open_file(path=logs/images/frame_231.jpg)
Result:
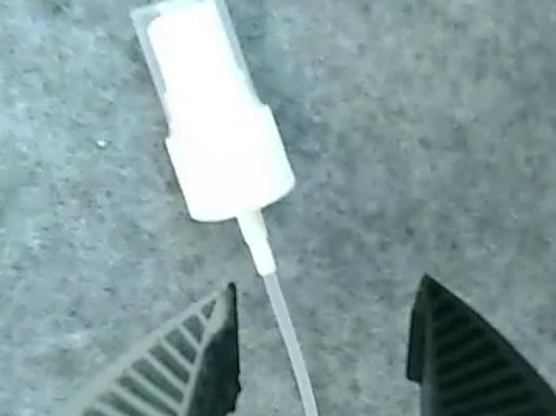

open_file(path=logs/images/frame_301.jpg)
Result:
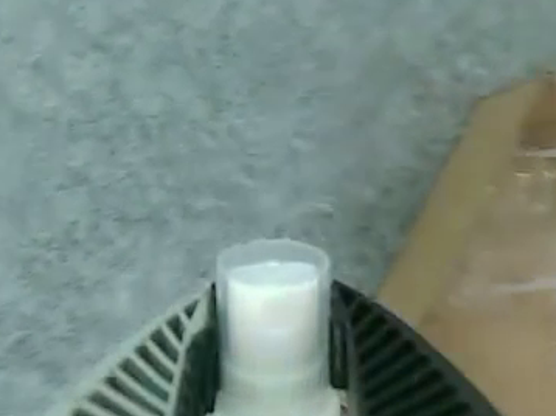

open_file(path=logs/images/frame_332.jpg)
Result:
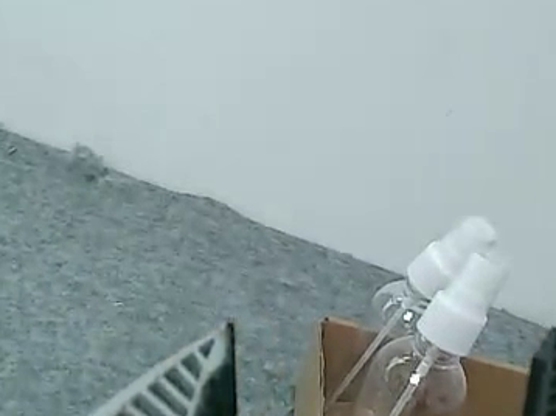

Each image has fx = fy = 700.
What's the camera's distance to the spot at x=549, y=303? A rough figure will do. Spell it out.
fifty-two centimetres
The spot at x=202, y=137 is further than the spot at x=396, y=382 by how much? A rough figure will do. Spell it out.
twenty-three centimetres
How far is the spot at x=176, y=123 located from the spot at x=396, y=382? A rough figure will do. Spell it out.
twenty-nine centimetres
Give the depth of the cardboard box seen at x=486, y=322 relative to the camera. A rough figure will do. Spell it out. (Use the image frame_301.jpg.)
thirty centimetres
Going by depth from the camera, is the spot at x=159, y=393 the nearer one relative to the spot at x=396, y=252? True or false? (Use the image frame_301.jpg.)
true
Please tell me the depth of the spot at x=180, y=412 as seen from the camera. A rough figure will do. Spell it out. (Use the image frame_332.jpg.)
ten centimetres
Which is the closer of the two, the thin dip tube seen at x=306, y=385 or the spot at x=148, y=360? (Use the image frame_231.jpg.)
the spot at x=148, y=360
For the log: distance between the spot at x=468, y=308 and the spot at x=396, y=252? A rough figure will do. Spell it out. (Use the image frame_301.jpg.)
four centimetres
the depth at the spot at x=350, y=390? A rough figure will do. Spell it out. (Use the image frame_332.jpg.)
thirty-six centimetres
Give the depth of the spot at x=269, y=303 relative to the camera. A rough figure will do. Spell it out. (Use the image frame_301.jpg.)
twelve centimetres
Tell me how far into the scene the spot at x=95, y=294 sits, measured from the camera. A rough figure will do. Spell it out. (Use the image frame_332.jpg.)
forty-one centimetres
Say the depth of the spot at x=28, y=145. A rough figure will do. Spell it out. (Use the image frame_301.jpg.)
twenty-seven centimetres
